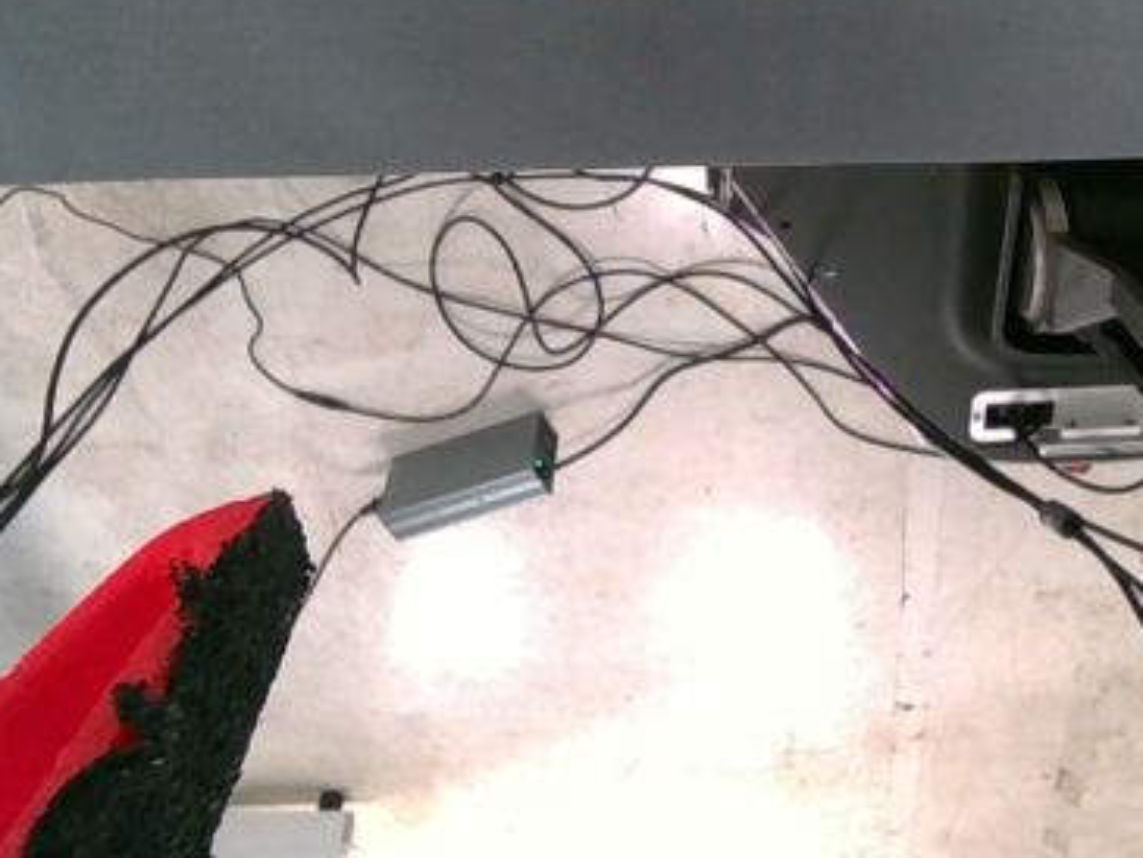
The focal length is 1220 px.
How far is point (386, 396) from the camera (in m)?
1.445
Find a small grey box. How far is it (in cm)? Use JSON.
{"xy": [493, 468], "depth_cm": 141.9}
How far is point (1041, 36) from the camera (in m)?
0.235
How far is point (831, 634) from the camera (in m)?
1.723
